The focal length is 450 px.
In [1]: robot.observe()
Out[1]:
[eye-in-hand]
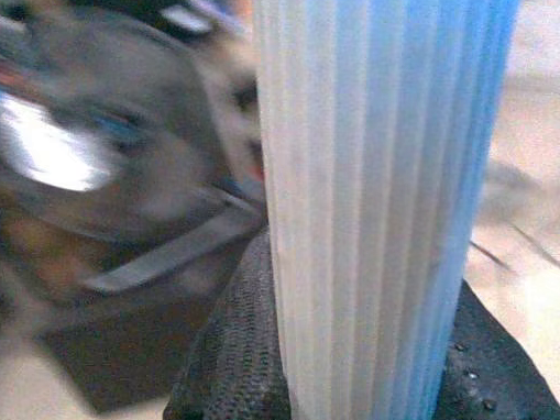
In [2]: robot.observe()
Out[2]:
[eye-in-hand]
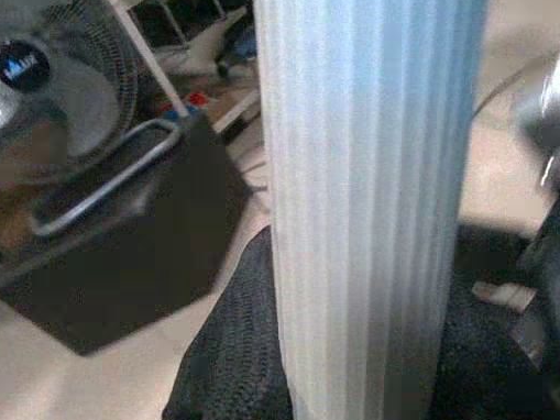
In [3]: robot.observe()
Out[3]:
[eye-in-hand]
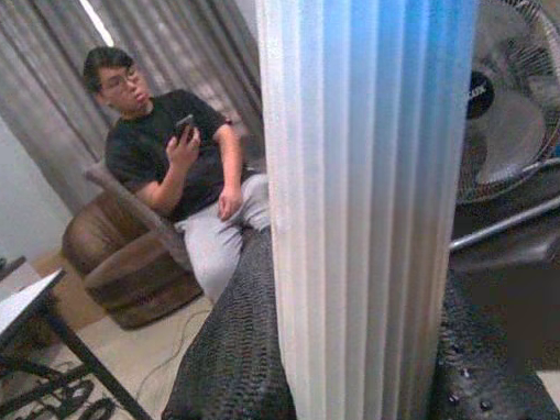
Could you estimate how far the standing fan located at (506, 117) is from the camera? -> The camera is 0.88 m from the standing fan located at (506, 117).
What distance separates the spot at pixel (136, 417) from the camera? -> Close to 1.04 m.
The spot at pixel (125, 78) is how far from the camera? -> 1.49 m.
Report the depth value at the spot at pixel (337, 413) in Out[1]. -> 0.06 m.
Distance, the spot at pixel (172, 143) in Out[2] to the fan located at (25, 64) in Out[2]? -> Roughly 0.32 m.
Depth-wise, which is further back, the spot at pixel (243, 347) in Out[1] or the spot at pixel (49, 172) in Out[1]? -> That would be the spot at pixel (49, 172) in Out[1].
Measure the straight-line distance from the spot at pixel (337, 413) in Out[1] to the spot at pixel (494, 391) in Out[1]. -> Best guess: 0.02 m.
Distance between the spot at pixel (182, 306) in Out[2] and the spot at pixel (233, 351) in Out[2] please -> I get 1.03 m.
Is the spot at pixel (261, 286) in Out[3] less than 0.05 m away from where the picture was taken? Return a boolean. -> False
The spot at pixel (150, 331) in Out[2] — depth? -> Roughly 1.01 m.
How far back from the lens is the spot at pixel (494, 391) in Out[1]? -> Around 0.05 m.
